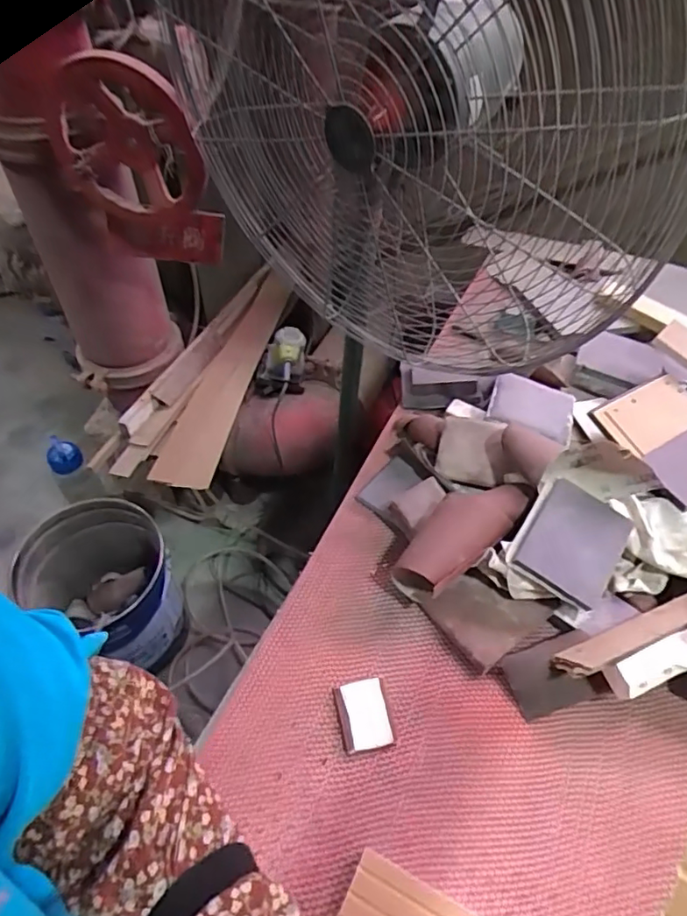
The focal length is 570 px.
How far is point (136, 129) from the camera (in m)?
0.84
